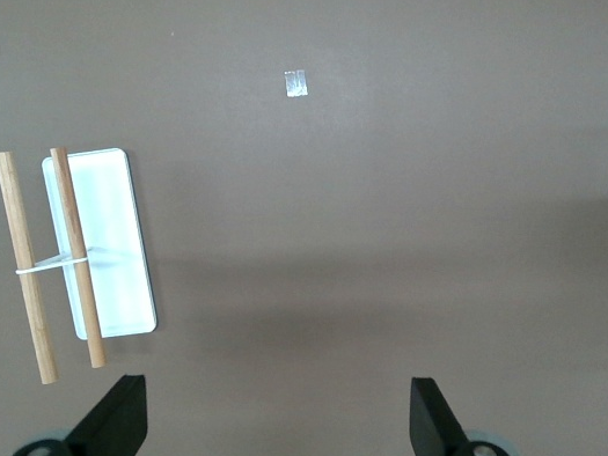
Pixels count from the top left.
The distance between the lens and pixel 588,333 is 22.9 inches.
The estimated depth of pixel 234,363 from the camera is 23.6 inches.
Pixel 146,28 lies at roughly 21.1 inches from the camera.
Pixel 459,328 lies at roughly 23.0 inches from the camera.
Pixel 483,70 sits 21.0 inches from the camera.
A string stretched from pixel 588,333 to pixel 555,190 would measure 7.7 inches.
